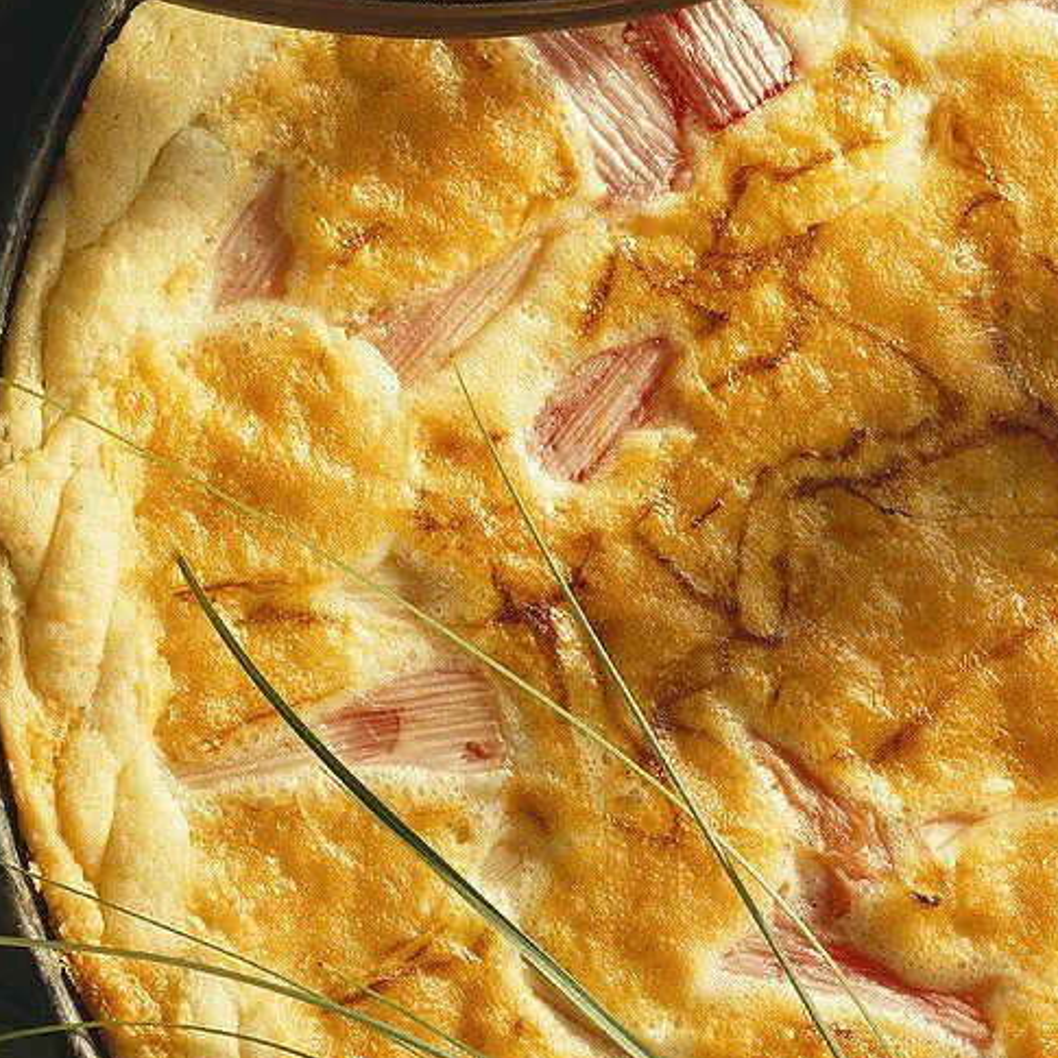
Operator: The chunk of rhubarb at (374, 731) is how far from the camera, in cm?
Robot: Roughly 40.8 cm.
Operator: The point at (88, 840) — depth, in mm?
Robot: About 401 mm from the camera.
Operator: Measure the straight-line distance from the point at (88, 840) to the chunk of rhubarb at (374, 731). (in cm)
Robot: ~3.7 cm
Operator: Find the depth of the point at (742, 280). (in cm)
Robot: It's 41.3 cm away.
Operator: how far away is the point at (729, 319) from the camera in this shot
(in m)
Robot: I'd estimate 0.412 m.
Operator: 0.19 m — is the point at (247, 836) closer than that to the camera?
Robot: no
